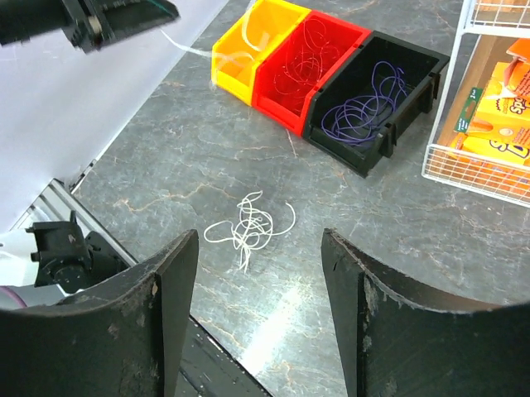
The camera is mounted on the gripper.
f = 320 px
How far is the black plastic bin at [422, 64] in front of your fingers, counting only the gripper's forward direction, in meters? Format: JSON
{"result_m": 0.333}
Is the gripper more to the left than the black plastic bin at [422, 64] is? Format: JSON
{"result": true}
